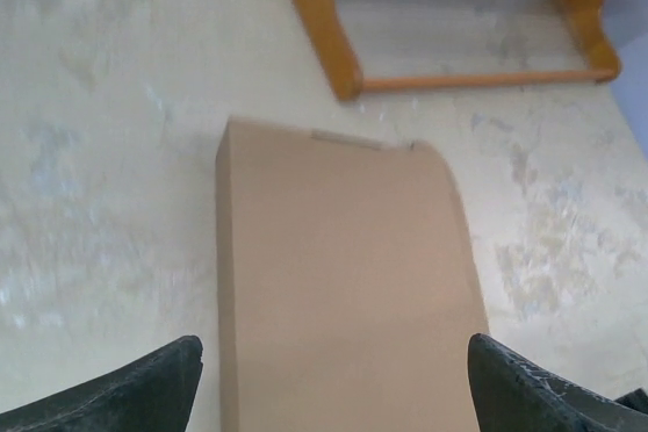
* **remaining fingertip advance to the box at pixel (x=351, y=310):** 0.102 metres
* **the box at pixel (x=351, y=310) offset from gripper (L/R):** 0.004 metres to the right
